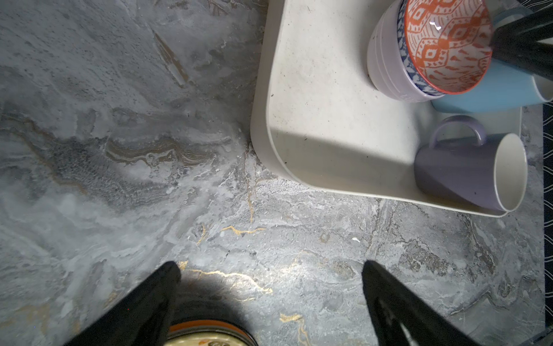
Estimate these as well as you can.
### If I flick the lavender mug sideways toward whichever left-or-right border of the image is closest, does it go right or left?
right

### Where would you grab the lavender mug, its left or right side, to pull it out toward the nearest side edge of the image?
right

